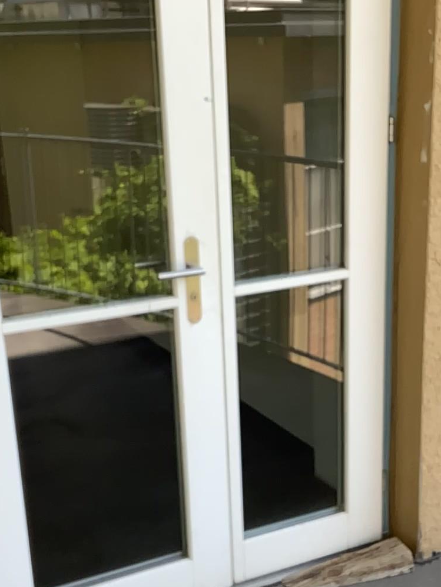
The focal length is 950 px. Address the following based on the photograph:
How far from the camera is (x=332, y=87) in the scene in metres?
2.64

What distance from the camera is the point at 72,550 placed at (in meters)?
2.58

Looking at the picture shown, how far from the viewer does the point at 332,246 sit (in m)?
2.75

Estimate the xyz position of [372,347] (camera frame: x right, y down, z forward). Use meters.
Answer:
(0.45, 0.16, 2.77)

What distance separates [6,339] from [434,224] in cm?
120

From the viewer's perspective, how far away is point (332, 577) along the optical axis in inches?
111

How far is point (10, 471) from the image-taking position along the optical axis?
238cm

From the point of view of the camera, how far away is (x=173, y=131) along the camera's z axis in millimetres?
2398

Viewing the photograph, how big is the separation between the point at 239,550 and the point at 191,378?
0.59m

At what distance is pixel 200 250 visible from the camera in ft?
8.19

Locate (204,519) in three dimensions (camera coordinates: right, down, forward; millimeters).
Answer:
(-45, 651, 2684)

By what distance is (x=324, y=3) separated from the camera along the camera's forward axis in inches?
98.6

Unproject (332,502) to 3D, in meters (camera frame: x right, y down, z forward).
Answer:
(0.35, 0.66, 2.94)

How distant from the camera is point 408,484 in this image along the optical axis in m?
2.85
